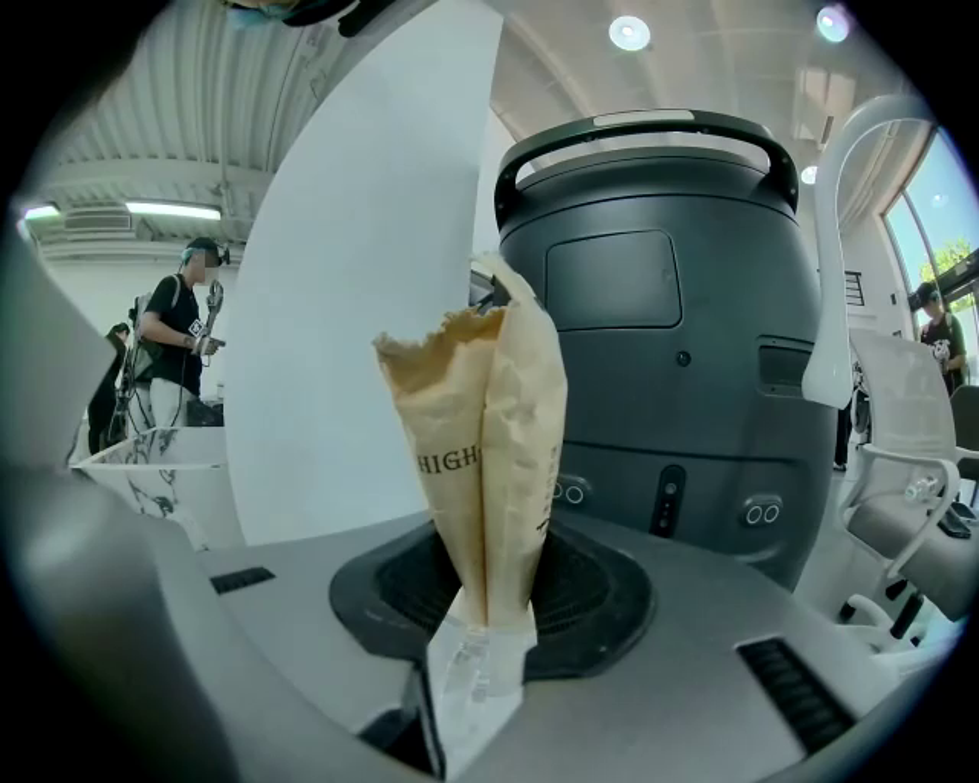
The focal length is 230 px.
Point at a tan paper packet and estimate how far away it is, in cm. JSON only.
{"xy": [528, 381], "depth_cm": 5.8}
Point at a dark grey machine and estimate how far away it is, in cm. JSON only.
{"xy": [667, 265], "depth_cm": 20.2}
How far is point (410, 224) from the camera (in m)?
0.218
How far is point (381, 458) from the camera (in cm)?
21.5
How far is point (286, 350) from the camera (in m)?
0.147
